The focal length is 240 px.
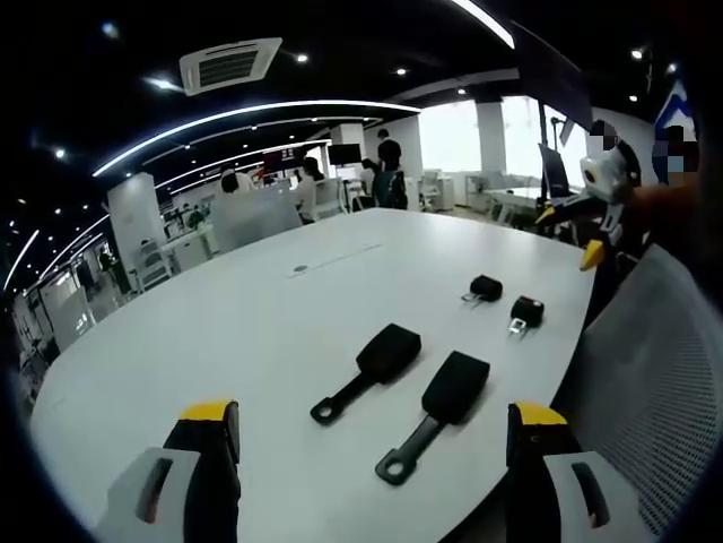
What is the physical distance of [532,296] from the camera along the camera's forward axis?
0.371 meters

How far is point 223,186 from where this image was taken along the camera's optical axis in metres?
2.255

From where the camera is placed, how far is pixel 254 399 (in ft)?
0.832

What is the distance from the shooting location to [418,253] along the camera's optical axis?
61.4 centimetres

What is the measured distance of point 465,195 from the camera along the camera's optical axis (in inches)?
168.18

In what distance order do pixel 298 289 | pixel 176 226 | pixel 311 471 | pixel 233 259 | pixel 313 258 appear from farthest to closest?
1. pixel 176 226
2. pixel 233 259
3. pixel 313 258
4. pixel 298 289
5. pixel 311 471

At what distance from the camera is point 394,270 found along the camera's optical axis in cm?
53.8

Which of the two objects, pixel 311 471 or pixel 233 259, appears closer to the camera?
pixel 311 471

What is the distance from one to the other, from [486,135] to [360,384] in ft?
16.507

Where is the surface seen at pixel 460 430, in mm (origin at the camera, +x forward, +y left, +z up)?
(195, -85, -139)

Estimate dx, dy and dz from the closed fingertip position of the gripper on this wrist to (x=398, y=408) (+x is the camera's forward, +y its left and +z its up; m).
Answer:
(0.116, -0.022, -0.069)

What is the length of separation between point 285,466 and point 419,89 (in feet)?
18.068

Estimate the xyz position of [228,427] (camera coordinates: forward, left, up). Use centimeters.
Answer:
(7.3, 6.0, -5.7)

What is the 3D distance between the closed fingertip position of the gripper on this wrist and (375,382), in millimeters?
160

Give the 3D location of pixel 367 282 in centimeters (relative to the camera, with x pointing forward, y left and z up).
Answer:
(50.1, 1.3, 1.5)

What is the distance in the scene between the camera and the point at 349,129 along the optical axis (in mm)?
5389

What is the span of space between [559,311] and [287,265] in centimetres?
67.9

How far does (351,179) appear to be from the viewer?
3.782 metres

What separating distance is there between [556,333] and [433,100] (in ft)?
19.009

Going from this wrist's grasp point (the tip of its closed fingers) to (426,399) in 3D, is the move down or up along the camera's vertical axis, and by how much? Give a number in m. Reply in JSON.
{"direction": "down", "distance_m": 0.051}

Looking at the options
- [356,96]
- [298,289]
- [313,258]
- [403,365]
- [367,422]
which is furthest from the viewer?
[356,96]

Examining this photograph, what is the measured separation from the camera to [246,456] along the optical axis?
0.181m

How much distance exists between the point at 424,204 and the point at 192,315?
4325 millimetres

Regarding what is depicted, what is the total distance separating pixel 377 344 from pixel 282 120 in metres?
6.066

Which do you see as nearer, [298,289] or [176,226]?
[298,289]

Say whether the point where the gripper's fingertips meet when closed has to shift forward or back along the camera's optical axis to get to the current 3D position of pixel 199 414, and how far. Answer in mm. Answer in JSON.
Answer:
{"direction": "back", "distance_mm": 43}
